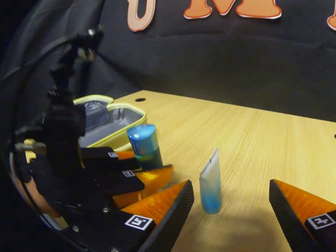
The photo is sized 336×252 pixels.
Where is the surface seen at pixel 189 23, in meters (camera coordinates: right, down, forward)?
(0.045, -0.452, 0.517)

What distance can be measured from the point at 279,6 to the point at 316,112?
46.3 centimetres

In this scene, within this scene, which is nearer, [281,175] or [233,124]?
[281,175]

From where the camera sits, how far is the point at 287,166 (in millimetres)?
275

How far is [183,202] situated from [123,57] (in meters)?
0.96

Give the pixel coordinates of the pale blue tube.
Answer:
(210,183)

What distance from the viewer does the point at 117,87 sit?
1017mm

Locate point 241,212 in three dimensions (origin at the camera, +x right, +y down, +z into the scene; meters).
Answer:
(0.105, 0.169, 0.215)

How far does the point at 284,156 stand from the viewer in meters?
0.30

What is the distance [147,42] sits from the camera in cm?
70.2

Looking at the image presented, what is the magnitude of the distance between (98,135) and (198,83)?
18.50 inches

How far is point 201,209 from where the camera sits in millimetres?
241

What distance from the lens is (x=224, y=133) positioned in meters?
0.45

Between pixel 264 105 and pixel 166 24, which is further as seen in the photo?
pixel 166 24

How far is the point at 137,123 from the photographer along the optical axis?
40.3cm

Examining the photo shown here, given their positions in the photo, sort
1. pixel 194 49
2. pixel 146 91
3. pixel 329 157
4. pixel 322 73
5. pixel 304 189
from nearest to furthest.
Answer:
pixel 304 189 < pixel 329 157 < pixel 322 73 < pixel 194 49 < pixel 146 91

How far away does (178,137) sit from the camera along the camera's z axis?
465 mm

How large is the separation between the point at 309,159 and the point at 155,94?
74.9 centimetres
